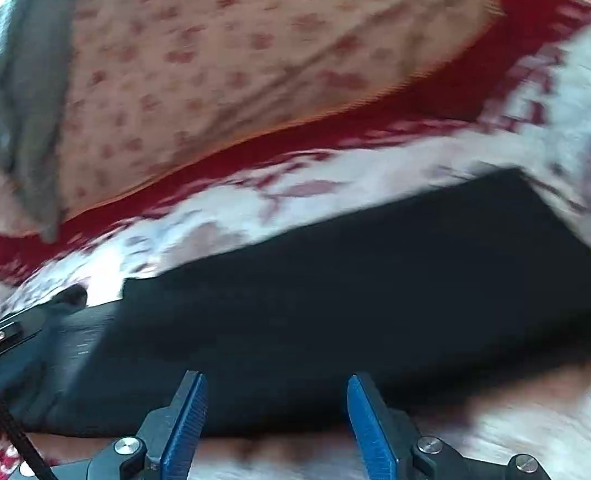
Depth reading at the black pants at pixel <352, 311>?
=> 15.5 centimetres.
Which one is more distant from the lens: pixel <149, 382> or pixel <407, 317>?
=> Pixel <149, 382>.
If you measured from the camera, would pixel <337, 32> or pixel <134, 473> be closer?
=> Pixel <134, 473>.
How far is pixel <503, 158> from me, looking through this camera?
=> 23.3 centimetres.
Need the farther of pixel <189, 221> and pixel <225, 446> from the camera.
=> Pixel <189, 221>.
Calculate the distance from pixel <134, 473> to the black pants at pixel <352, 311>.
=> 11.8 centimetres.
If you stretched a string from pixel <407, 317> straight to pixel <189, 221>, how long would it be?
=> 22.8 centimetres.
